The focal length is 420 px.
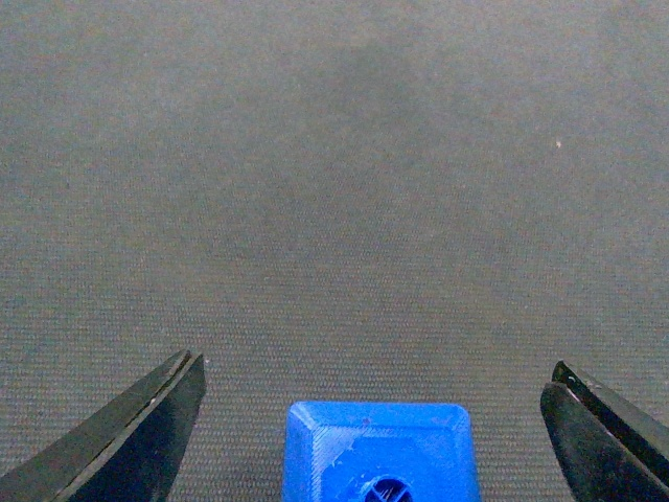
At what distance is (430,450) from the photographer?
9.3 cm

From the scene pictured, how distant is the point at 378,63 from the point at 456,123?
82 mm

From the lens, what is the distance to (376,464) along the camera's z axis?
0.299ft

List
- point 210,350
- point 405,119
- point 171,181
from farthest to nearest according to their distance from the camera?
point 405,119
point 171,181
point 210,350

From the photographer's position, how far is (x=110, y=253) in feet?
0.66

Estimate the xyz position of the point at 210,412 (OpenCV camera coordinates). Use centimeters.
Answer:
(-5.0, 5.8, 16.3)

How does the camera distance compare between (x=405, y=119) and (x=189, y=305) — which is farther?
(x=405, y=119)

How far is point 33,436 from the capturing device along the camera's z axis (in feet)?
0.51

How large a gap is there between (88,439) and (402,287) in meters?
0.15

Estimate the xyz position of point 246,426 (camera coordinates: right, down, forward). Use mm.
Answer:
(-36, 62, 160)

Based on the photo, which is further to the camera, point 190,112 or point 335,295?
point 190,112

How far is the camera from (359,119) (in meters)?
0.27

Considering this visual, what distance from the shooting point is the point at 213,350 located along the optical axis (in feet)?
0.58

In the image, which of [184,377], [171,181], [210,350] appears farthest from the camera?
[171,181]

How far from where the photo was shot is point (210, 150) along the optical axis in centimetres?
24.4

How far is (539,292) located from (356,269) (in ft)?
0.29

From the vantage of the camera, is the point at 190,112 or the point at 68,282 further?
the point at 190,112

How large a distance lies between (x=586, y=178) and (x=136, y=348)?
257mm

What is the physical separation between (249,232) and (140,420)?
0.14 metres

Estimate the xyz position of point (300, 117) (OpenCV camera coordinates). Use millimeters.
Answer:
(-26, -91, 266)

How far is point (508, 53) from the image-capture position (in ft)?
1.06

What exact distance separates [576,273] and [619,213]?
5.6cm

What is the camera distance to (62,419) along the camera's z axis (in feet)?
0.53
